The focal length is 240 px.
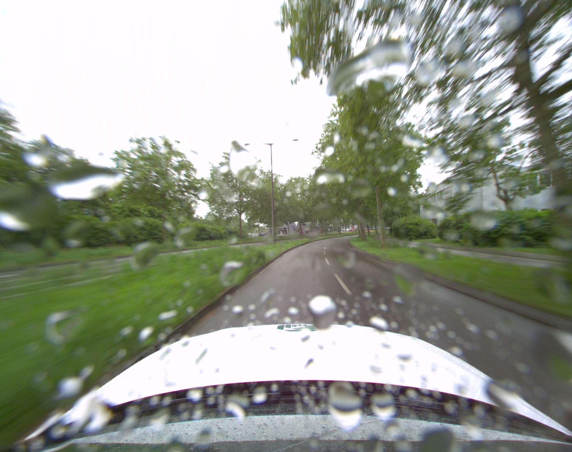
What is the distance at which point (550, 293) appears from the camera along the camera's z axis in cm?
478

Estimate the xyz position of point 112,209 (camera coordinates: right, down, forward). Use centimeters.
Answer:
(-2412, -219, 3500)

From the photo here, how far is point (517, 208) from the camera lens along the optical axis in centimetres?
3314

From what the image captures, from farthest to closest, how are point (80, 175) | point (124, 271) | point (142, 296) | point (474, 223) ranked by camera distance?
point (80, 175) → point (474, 223) → point (124, 271) → point (142, 296)

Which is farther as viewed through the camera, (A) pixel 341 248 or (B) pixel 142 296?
(A) pixel 341 248

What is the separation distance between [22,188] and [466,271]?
28.3 m

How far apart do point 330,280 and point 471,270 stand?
15.0 ft

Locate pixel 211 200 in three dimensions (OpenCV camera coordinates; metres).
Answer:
(-10.99, -3.64, 36.62)

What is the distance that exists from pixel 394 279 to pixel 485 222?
1389 cm

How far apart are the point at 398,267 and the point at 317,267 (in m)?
3.64

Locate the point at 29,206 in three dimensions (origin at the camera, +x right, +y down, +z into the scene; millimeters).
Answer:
(-19364, -1438, 19192)

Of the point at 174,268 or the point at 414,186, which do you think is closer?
the point at 174,268

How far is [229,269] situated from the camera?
24.4 ft

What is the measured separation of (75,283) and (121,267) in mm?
1049

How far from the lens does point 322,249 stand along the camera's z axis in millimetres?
22818

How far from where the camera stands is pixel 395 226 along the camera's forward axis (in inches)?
1715

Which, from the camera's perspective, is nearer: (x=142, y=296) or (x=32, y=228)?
(x=142, y=296)

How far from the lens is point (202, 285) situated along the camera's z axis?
5567 millimetres

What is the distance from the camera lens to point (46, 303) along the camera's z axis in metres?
4.14

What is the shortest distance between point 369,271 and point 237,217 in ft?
129

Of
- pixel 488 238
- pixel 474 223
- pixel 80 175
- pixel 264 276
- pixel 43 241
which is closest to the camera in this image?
pixel 264 276

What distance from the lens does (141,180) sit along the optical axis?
22503 mm

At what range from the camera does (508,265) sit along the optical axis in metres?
8.67
